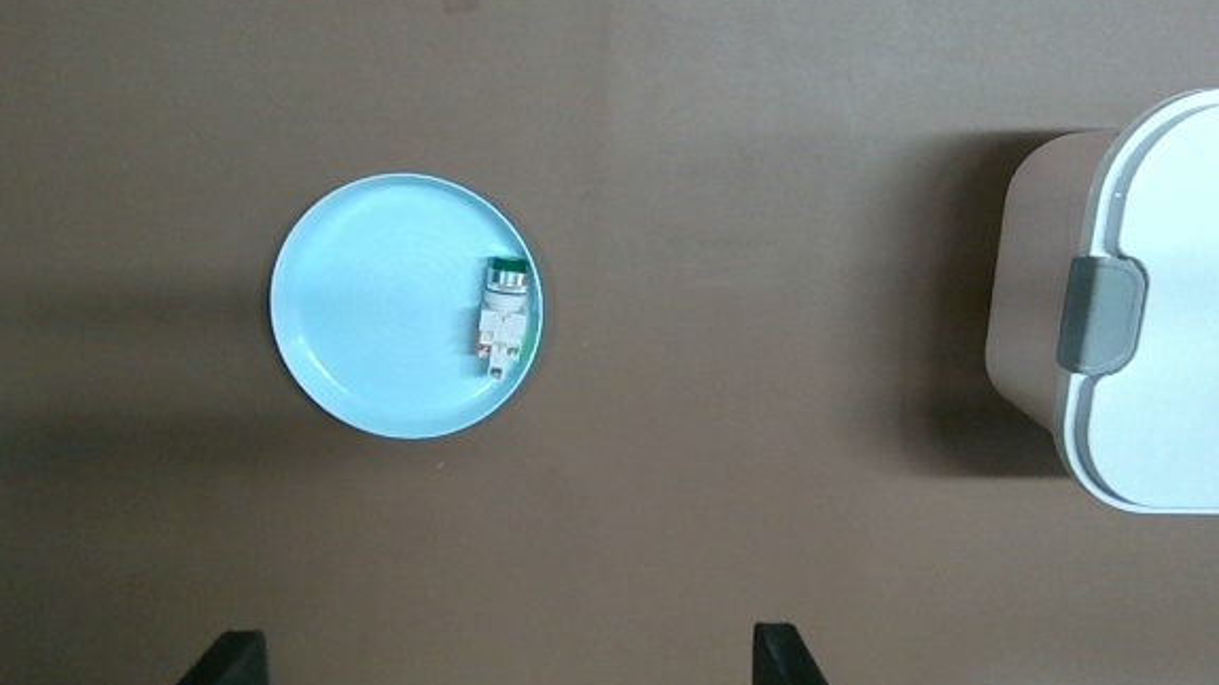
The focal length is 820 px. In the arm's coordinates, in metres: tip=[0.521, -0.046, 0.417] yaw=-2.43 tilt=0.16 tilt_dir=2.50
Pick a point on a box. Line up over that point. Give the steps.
Box: pixel (1154, 329)
Going straight down, the gripper lands at: (531, 284)
Offset right in the image ≈ 0.341 m
Offset up in the image ≈ -0.009 m
Image right, in the arm's axes = (cos(yaw), sin(yaw)) = (cos(-2.43), sin(-2.43)) = (-0.757, -0.653)
Image up, in the arm's axes = (-sin(yaw), cos(yaw)) = (0.653, -0.757)
Move = offset right × image right + offset up × image up = 0.341 × (-0.757, -0.653) + (-0.009) × (0.653, -0.757) = (-0.264, -0.216) m
Goal = tip + move = (0.521, -0.046) + (-0.264, -0.216) = (0.257, -0.262) m
Length of the move = √((-0.264)² + (-0.216)²) = 0.341 m
Lined up before the move (within 0.02 m)? 0.341 ≥ 0.02, so no
